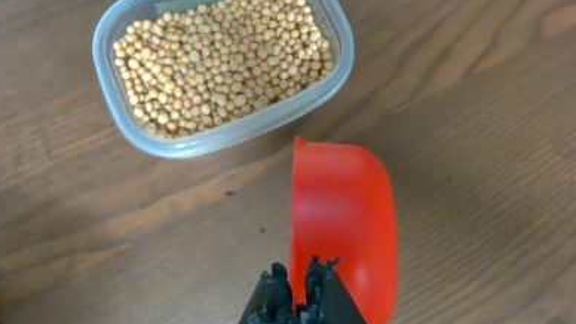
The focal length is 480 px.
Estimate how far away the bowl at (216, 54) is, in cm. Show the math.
Real size ≈ 15.9 cm
Opposite edges: (106, 99), (339, 5)
Size in the image = √((339 - 106)² + (99 - 5)²) = 251 px
Depth = focal length · real size / size in the image = 480 · 15.9 / 251 = 30.4 cm
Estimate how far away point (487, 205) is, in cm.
35.3
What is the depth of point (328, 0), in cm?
31.9
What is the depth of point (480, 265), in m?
0.341
